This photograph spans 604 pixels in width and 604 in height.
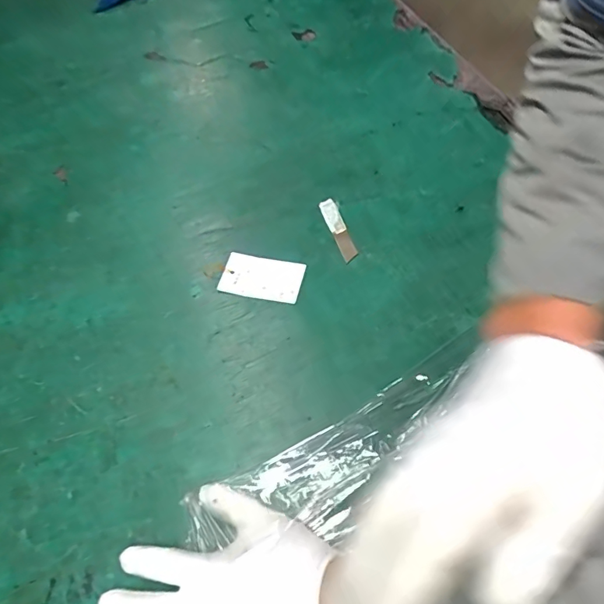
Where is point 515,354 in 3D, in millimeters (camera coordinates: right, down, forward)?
(112, 27, 238)

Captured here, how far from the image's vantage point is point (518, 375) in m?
0.228

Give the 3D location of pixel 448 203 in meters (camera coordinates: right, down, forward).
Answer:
(0.179, -0.120, 0.555)

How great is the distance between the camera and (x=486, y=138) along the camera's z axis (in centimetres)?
60.4

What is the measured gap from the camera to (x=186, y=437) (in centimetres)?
41.6

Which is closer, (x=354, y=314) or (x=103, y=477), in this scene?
(x=103, y=477)

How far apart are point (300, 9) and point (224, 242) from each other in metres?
0.526

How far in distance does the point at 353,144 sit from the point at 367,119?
0.055 meters

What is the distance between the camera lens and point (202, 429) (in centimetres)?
42.0

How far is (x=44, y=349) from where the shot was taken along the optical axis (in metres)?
0.467

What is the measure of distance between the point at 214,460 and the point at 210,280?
200mm

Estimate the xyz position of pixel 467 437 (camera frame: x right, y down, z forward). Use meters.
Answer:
(0.076, 0.062, 0.207)

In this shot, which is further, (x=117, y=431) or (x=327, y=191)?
(x=327, y=191)

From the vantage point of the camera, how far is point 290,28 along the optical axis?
0.776 metres

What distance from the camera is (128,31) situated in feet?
2.492

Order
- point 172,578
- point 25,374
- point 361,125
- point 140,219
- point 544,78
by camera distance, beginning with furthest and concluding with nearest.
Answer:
point 361,125
point 140,219
point 25,374
point 172,578
point 544,78

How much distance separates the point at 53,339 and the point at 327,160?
0.396 meters

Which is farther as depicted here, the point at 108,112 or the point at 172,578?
the point at 108,112

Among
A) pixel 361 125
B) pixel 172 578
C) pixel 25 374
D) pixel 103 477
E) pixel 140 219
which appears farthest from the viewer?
pixel 361 125

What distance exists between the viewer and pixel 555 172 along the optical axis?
0.272 metres

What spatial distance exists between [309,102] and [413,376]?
444mm

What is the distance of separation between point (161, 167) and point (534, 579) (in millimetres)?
594

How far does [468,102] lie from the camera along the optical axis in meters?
0.646
